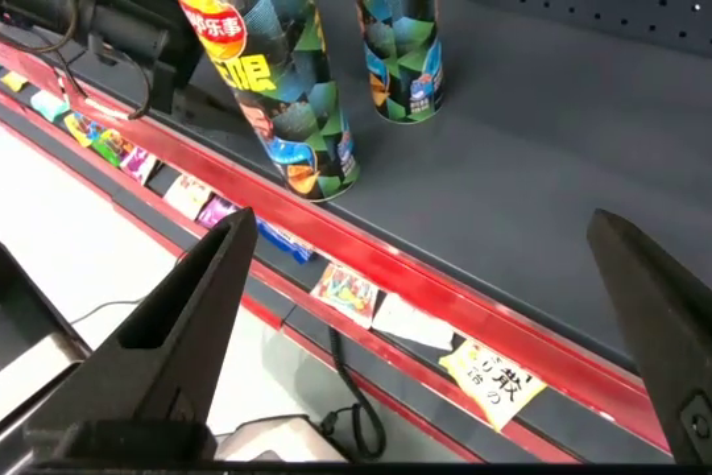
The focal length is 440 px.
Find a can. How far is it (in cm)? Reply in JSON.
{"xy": [261, 37], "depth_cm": 22.2}
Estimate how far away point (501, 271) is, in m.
0.305
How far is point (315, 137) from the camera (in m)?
0.294
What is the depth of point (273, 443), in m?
0.953
